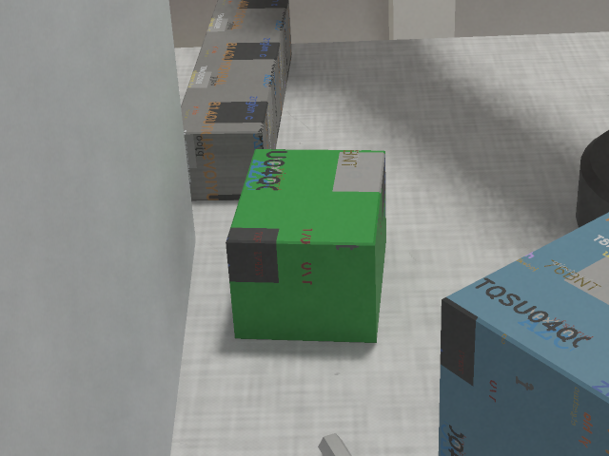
Between the spot at (602, 26) and the spot at (578, 334), the one closer to the camera is the spot at (578, 334).
Along the camera's viewing axis, the box at pixel (235, 94) is 60.6 centimeters out.
Looking through the camera, the spot at (539, 362) is about 27.2 centimeters away.
Measured in 3D, the distance from the box at pixel (235, 94) to the spot at (290, 283) is 16.7 centimeters.
From the viewpoint of this photo, the spot at (176, 141) is 49.8 centimeters away.
The distance from the camera to the spot at (433, 321) is 49.3 centimeters.
Seen from the camera, the spot at (290, 283) lies at a depth of 47.0 centimeters.
